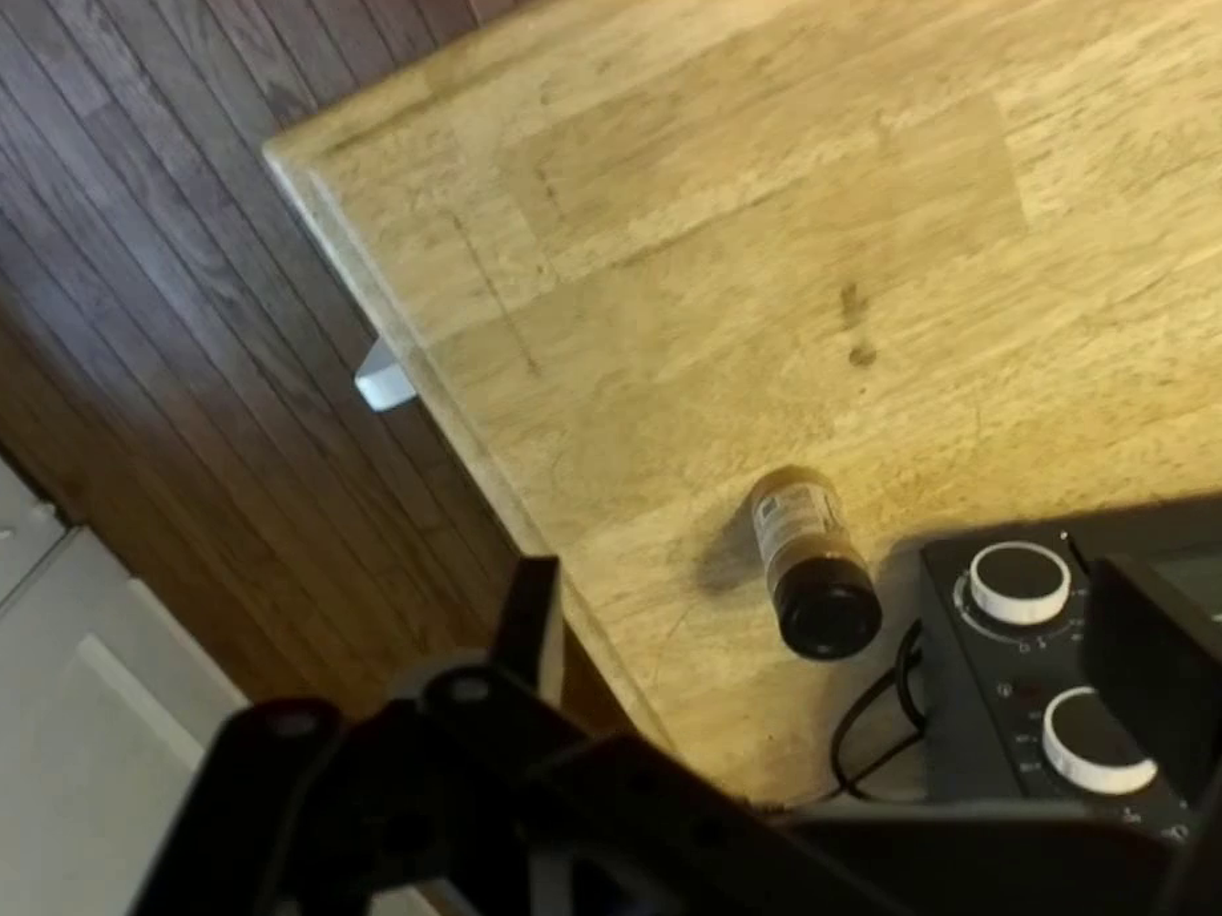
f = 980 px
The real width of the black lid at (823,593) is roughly 0.041m.
